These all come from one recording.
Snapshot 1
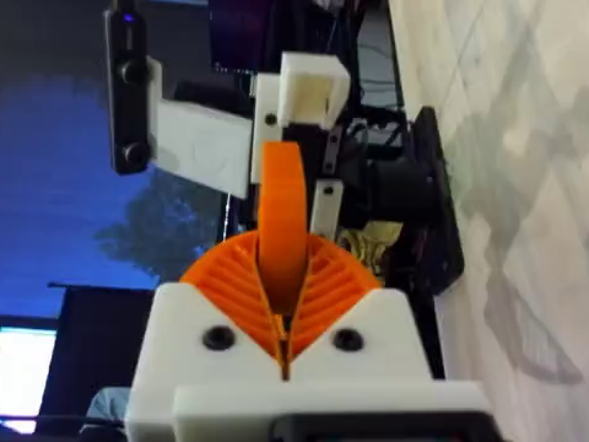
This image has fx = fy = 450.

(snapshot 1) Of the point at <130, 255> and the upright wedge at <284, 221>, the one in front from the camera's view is the upright wedge at <284, 221>.
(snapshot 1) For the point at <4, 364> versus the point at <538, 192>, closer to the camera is the point at <538, 192>.
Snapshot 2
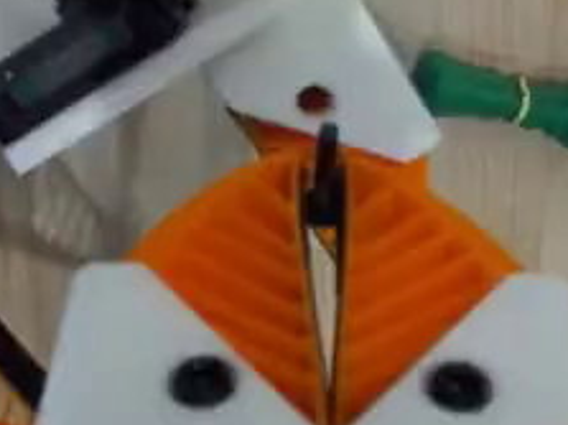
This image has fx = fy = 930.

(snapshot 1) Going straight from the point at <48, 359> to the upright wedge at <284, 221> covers 2.5 m.
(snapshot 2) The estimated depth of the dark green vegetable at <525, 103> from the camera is 0.4 m.
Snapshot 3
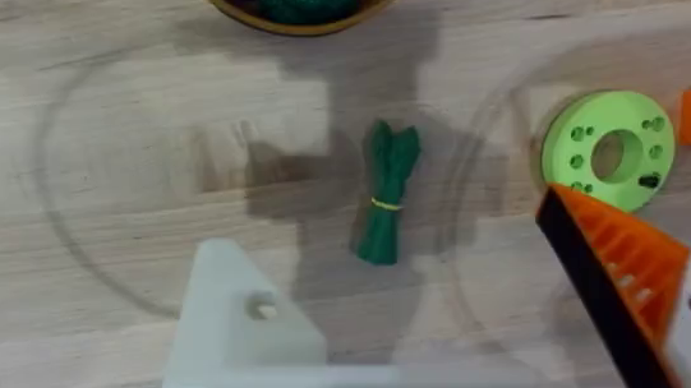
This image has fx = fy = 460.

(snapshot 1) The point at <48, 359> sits 2.2 m from the camera.
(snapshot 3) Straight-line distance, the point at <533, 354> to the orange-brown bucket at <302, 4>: 0.3 m.
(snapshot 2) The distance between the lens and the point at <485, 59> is 0.4 m.
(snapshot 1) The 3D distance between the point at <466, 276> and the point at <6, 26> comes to 3.2 m.
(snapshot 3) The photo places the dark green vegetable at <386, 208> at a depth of 0.3 m.
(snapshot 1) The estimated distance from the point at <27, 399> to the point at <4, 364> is 0.2 m.
